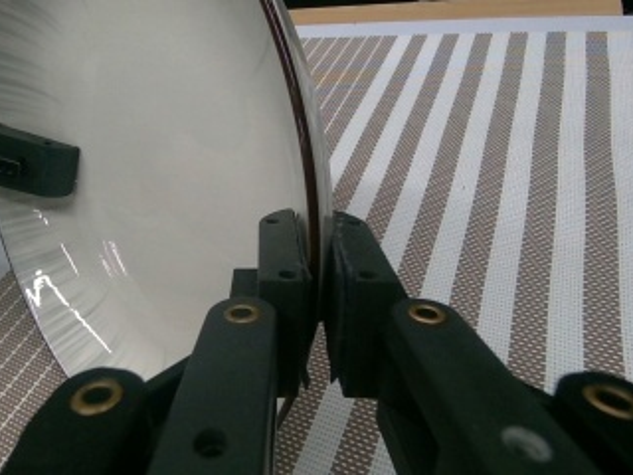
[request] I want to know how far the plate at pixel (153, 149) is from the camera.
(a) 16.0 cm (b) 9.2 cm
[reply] a
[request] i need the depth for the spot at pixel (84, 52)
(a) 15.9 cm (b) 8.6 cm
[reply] a
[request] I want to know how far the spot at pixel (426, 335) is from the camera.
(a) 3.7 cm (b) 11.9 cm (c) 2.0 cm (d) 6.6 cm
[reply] d
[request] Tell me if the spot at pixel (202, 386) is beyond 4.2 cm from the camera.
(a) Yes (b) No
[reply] a
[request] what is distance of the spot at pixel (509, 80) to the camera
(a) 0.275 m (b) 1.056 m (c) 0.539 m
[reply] a
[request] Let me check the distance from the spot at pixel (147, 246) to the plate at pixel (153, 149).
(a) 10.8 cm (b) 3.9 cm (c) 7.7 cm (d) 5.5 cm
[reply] b
